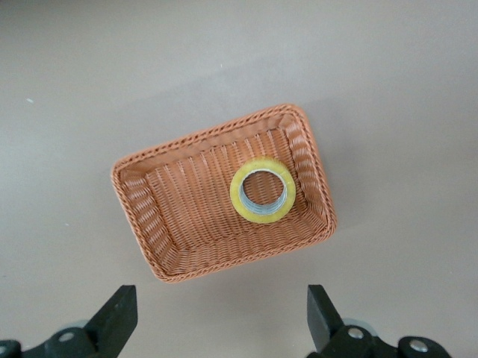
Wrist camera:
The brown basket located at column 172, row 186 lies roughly 41 centimeters from the fingertips.
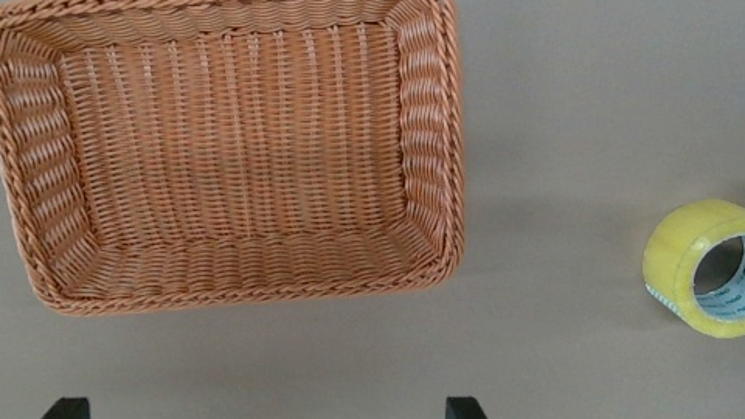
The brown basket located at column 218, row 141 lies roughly 36 centimeters from the fingertips.
